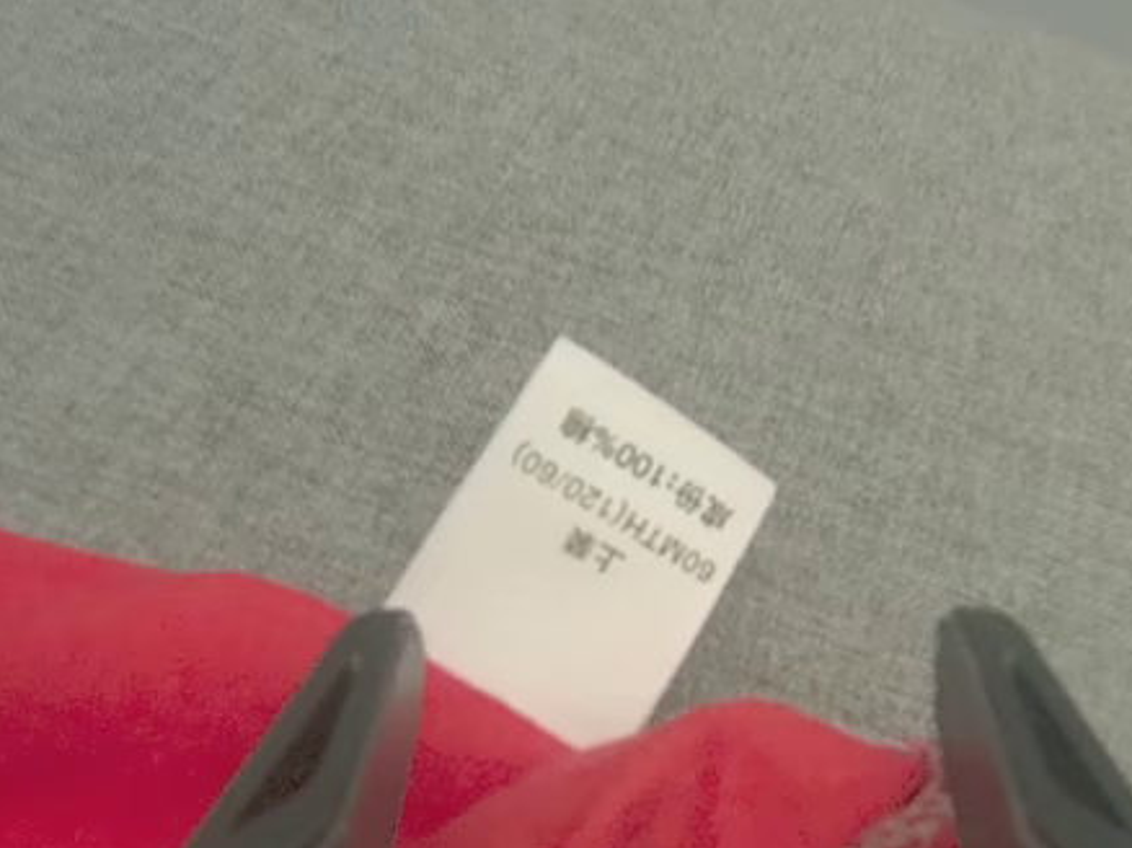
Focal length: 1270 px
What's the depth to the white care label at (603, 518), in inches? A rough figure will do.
5

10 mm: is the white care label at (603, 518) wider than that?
yes

